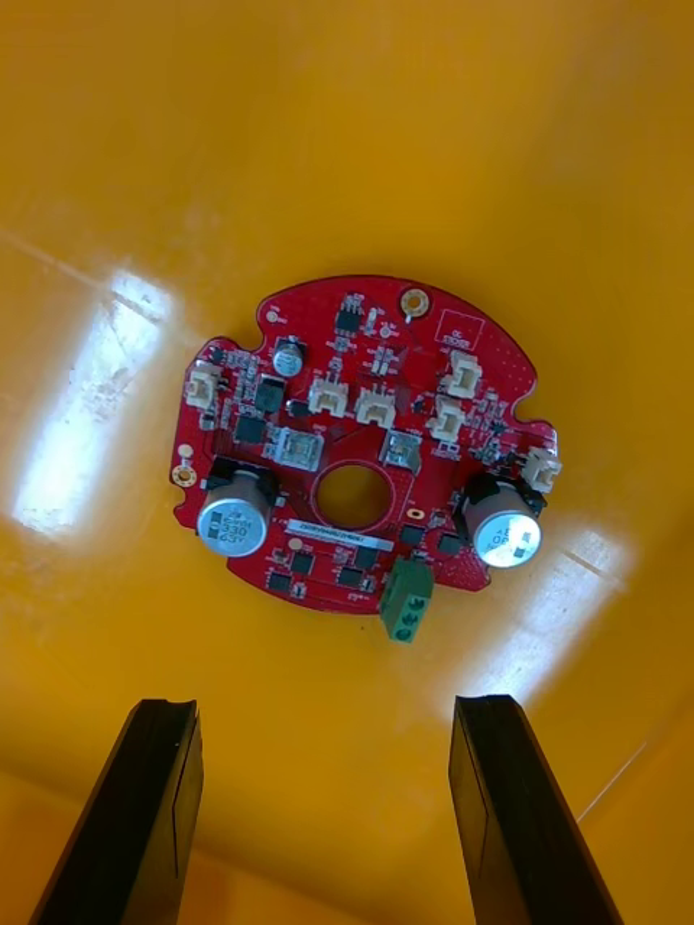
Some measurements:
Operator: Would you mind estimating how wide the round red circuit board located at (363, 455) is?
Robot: 0.089 metres.
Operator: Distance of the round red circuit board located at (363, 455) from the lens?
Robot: 0.139 metres.
